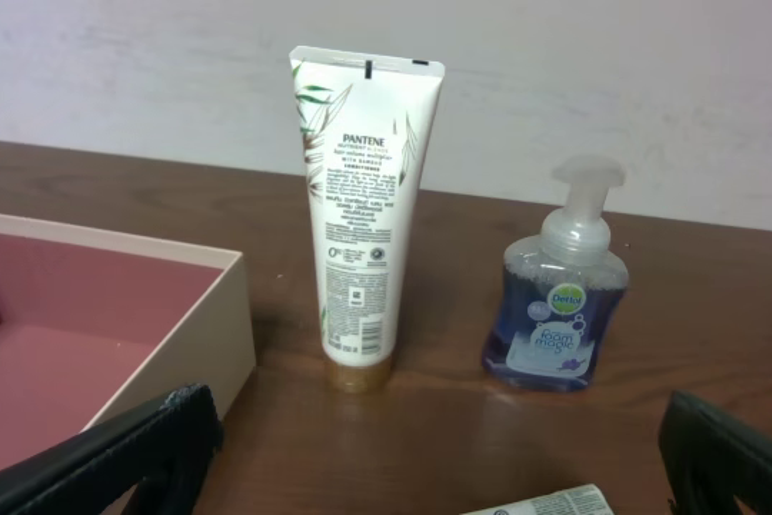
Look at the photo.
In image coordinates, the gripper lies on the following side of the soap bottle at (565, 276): left.
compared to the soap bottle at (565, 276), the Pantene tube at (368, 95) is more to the left in this shot.
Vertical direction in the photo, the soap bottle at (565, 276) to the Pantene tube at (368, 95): up.
